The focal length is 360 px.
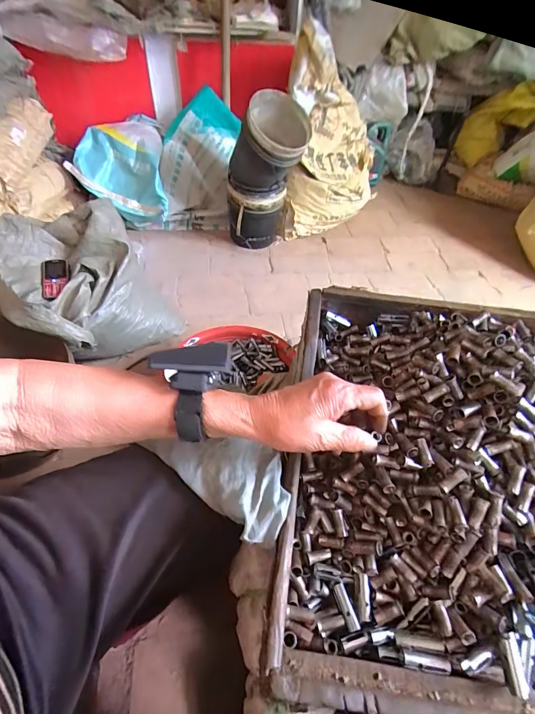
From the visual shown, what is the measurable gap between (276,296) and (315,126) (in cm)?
81.7

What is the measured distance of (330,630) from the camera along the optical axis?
314mm

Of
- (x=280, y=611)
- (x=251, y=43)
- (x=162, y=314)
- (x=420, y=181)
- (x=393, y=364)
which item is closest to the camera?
(x=280, y=611)

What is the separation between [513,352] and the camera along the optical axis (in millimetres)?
342

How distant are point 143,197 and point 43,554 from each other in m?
1.236

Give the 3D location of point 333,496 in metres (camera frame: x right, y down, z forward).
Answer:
(0.066, 0.138, 0.355)

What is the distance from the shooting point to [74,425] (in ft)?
1.022

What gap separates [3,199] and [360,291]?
3.511ft

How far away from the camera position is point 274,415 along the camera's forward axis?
1.015 ft

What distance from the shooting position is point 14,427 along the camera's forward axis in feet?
0.981

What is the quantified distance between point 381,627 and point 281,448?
0.175 metres

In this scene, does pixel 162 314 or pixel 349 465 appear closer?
pixel 349 465

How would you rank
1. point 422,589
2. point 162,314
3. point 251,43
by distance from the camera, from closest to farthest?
point 422,589 → point 162,314 → point 251,43

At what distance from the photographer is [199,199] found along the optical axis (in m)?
1.541

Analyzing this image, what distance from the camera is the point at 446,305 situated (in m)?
0.447

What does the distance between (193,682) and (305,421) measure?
604 millimetres

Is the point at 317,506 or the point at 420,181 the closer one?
the point at 317,506

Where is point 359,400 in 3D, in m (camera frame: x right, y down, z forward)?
(0.082, 0.039, 0.318)

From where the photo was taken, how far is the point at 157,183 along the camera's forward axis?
4.083 feet

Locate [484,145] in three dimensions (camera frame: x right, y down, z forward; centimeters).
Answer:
(116.1, -113.4, 191.3)

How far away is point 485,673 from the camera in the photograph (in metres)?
0.276

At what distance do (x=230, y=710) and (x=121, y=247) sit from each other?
0.933 meters

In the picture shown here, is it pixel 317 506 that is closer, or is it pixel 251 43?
pixel 317 506
